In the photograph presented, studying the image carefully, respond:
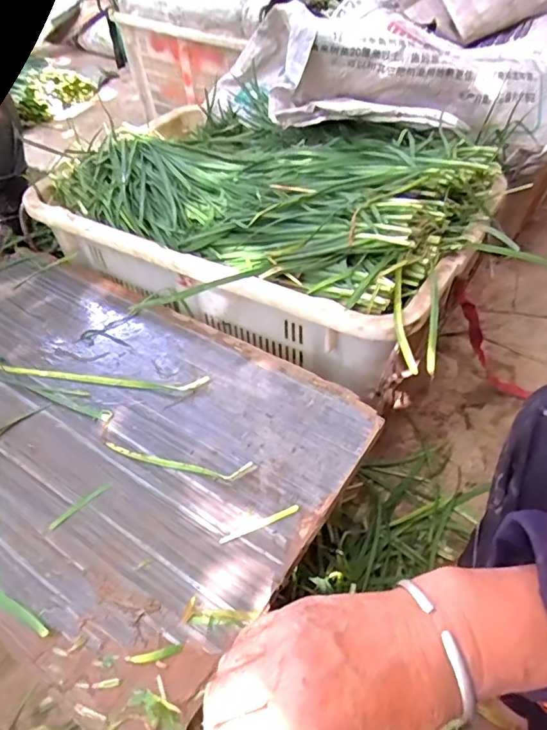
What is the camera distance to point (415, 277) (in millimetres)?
635

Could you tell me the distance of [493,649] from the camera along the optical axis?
0.237 metres

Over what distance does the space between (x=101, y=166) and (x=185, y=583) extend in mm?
653

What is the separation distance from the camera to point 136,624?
442 millimetres

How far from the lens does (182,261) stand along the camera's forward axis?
2.258 feet

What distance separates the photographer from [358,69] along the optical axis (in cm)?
79.9

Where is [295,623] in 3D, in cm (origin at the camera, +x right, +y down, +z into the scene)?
(1.0, 12.6, 24.5)

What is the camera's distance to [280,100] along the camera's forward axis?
2.966 feet

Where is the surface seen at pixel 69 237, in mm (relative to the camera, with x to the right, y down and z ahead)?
(-335, -209, 823)

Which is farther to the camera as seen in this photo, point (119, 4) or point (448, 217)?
point (119, 4)

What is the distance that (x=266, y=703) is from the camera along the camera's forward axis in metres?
0.226

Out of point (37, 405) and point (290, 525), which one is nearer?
point (290, 525)

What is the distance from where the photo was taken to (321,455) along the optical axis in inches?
21.82

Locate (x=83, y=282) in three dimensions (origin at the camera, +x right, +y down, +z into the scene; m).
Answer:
(-0.300, -0.131, 0.795)

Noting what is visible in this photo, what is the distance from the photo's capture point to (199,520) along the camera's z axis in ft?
1.669

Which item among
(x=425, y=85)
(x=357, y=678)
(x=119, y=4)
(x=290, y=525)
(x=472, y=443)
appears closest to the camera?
(x=357, y=678)

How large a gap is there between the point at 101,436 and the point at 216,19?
1223 millimetres

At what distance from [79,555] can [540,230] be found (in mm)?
1280

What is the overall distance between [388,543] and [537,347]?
557 millimetres

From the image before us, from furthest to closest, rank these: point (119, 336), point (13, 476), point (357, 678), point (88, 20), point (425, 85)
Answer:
1. point (88, 20)
2. point (425, 85)
3. point (119, 336)
4. point (13, 476)
5. point (357, 678)

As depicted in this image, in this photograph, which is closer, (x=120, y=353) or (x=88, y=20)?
(x=120, y=353)

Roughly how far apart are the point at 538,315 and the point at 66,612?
105.3 cm

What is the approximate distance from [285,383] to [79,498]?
26.9 centimetres
